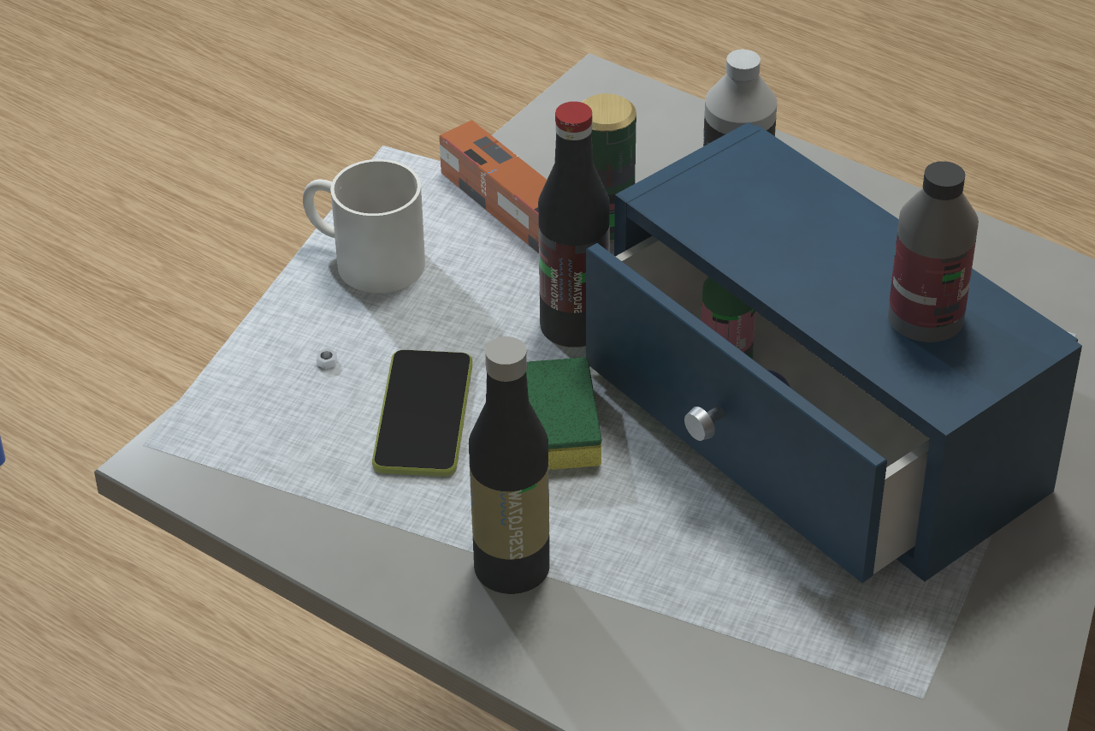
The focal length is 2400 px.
Prompt: What's the distance to the spot at pixel (245, 197) from the camera position?
Response: Roughly 3.30 m

Prompt: What's the distance to the bottle at pixel (933, 258) from the camera position?
Response: Roughly 1.79 m

Prompt: What's the distance to the spot at pixel (703, 642) from the camera position?
Response: Roughly 1.84 m

Prompt: What's the distance to the mug at pixel (374, 224) from the camera position?
Response: Roughly 2.08 m

Prompt: What's the distance to the spot at pixel (1077, 324) from the camera position?
Response: Roughly 2.10 m

Prompt: What's the distance to the nut at pixel (326, 355) from the camera position?
Response: Roughly 2.07 m

Prompt: Would you say the spot at pixel (942, 42) sits under 2 m away from the camera?
Response: No

